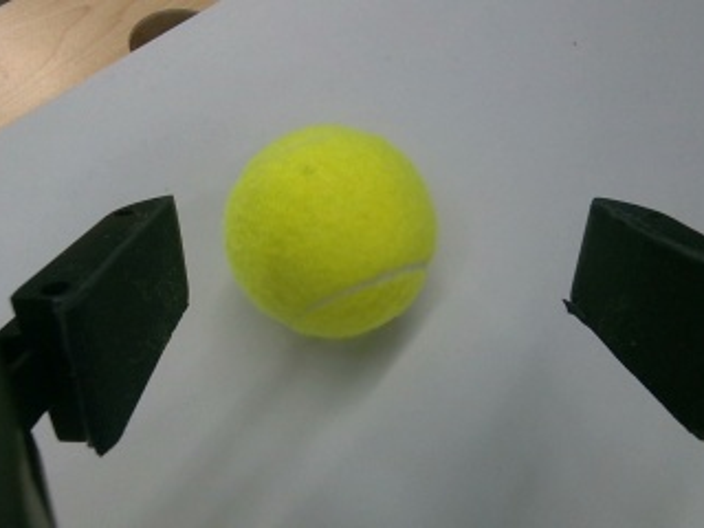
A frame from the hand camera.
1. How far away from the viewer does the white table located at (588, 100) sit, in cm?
around 24.1 cm
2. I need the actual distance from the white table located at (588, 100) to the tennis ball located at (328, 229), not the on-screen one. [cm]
around 18.6 cm
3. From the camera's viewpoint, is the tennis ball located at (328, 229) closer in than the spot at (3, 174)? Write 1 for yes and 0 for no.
1
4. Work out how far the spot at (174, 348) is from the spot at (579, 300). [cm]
around 12.9 cm
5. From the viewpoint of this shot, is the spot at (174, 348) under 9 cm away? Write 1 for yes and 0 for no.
0
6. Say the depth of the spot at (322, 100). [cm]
around 22.2 cm
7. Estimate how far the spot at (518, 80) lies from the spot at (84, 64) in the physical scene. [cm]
around 22.6 cm
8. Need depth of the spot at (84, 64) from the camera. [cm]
around 25.0 cm
